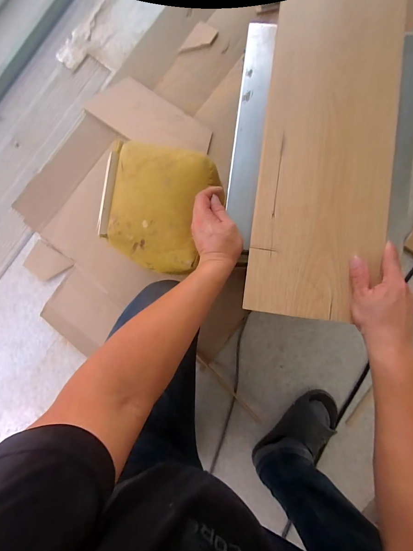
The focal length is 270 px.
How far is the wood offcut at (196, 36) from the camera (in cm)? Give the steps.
Endpoints: (204, 22), (181, 52)
Actual size ≈ 10.3 cm
Size in the image = sqrt((204 - 181)^2 + (52 - 22)^2) = 38 px
Depth = focal length * actual size / size in the image = 270 * 10.3 / 38 = 73.2 cm
